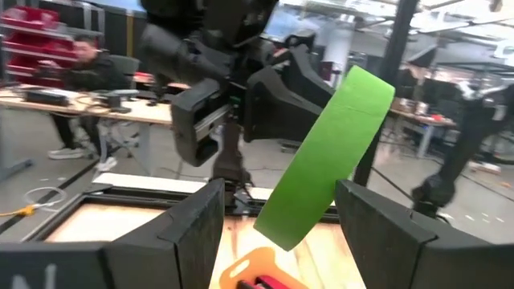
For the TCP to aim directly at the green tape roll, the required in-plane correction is 1.9 cm to the right and 1.3 cm up.
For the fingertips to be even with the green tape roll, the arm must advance 0.8 cm.
